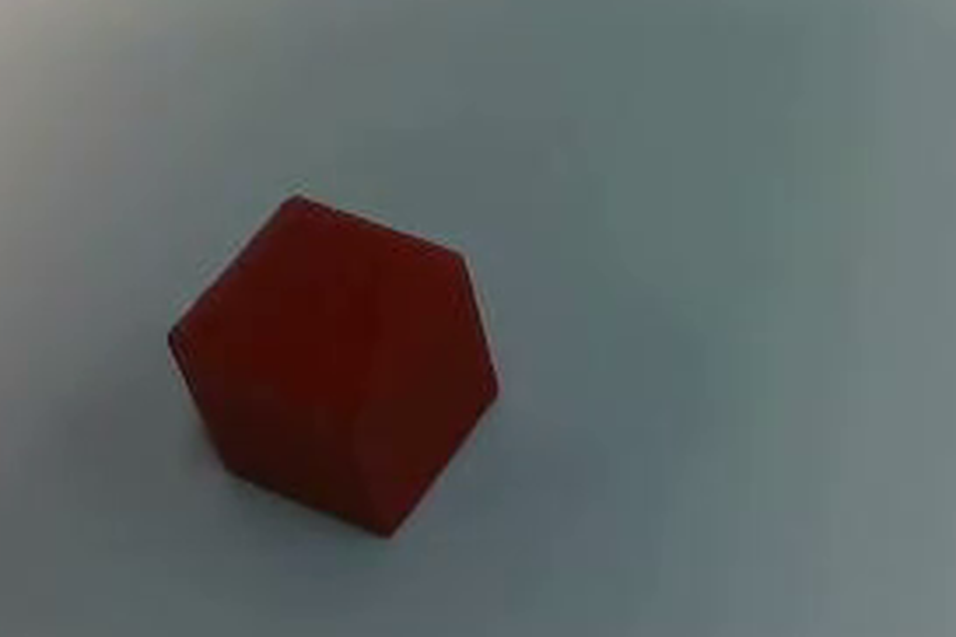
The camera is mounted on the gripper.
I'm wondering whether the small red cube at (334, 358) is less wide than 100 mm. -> Yes
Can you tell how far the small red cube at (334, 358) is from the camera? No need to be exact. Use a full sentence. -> Measured from the camera, the small red cube at (334, 358) is 469 mm away.
